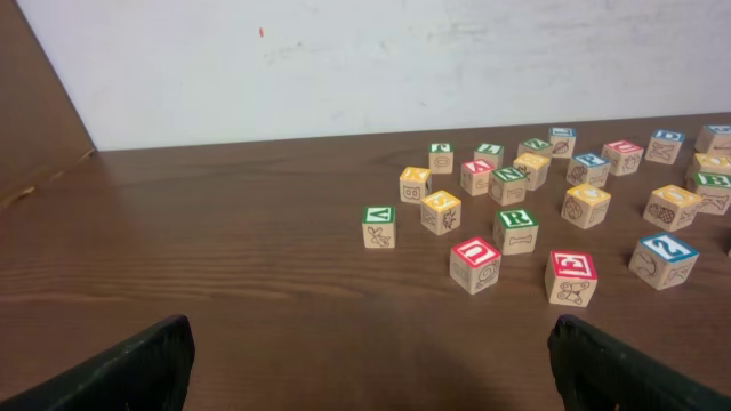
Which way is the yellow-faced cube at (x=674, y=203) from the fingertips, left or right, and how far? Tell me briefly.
Something like 280 mm right.
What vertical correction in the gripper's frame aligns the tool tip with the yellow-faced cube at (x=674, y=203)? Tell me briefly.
It's 74 mm down in the gripper's frame.
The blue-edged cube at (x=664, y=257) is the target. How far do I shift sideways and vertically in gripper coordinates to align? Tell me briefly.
Shift 227 mm right and 87 mm down.
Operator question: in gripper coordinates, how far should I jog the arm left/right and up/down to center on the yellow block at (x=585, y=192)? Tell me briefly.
The gripper should go 214 mm right and 76 mm down.
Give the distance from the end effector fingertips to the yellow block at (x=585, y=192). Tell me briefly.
That's about 346 mm.
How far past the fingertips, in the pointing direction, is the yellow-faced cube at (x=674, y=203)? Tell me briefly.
Looks like 233 mm.
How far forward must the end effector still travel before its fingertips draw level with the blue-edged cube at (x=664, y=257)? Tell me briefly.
165 mm forward.
